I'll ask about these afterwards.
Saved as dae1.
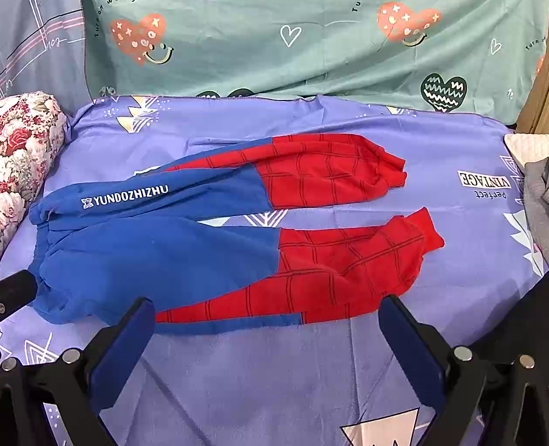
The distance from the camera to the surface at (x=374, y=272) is 0.30 m.
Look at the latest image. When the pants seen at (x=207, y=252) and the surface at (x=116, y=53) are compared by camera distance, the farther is the surface at (x=116, y=53).
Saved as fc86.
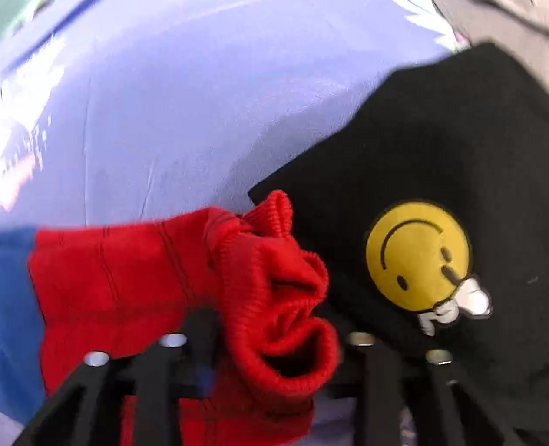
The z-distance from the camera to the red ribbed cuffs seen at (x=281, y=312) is 0.08 m.
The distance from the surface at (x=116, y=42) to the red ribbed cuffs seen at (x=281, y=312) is 0.33 m.
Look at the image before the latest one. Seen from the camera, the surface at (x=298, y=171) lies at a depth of 0.41 m.
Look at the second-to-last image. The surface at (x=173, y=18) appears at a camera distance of 0.41 m.
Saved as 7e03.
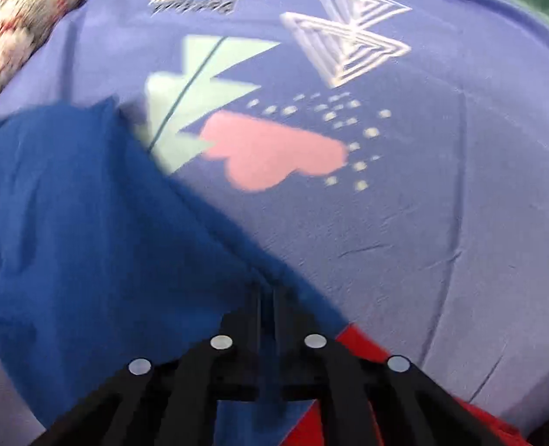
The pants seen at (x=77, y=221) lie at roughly 0.13 m from the camera.
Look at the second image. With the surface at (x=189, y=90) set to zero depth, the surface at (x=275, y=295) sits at -0.11 m.
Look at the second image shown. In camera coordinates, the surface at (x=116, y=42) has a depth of 0.22 m.
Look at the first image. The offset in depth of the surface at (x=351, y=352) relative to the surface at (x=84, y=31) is -0.09 m.
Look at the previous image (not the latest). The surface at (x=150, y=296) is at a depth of 0.13 m.
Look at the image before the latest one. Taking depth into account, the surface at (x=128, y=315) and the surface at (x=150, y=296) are 0.02 m apart.
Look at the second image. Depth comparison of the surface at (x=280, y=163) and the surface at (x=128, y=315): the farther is the surface at (x=280, y=163).
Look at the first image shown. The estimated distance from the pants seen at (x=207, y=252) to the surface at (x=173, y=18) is 0.49 m.
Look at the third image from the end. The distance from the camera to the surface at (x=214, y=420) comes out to 0.21 m.
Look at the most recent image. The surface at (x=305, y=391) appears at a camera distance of 0.06 m.
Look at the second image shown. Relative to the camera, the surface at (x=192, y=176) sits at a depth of 0.17 m.
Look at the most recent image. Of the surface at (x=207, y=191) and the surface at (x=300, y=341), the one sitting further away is the surface at (x=207, y=191).
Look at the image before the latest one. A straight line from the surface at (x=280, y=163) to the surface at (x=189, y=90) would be 0.11 m long.
